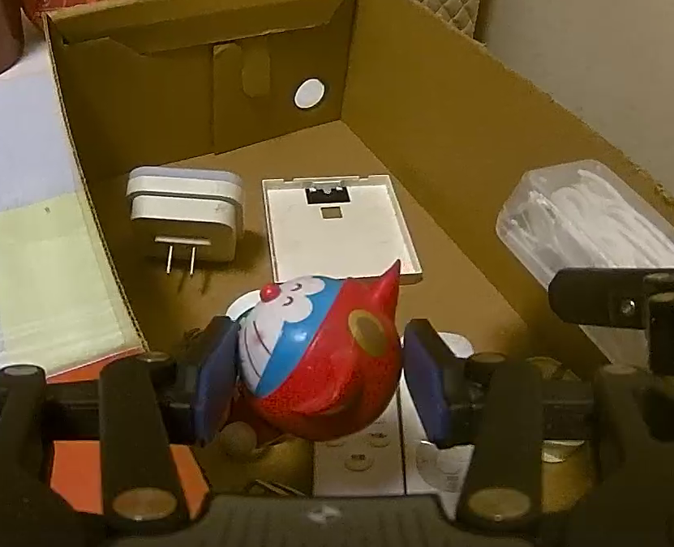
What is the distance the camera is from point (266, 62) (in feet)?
1.264

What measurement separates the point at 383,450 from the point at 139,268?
175 mm

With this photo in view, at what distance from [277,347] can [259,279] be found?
0.213 metres

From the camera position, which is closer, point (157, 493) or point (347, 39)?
point (157, 493)

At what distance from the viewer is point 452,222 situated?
1.263 feet

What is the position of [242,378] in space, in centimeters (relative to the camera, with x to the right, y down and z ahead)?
(-2.3, 2.6, 14.5)

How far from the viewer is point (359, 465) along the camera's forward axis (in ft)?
0.881

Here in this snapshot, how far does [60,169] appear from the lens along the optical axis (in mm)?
394

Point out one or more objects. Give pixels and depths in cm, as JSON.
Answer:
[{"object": "red-blue toy", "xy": [319, 359], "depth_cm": 14.0}]

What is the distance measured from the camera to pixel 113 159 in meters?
0.382

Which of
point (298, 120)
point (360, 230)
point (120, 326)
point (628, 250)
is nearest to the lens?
point (628, 250)

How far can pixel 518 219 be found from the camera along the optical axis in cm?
21.9

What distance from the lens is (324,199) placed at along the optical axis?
1.307 ft

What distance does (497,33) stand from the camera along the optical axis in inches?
35.62

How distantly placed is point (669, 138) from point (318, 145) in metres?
0.556

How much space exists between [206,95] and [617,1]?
623mm

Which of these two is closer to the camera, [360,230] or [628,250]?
[628,250]

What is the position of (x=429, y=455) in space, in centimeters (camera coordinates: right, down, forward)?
(4.3, 8.6, 27.6)
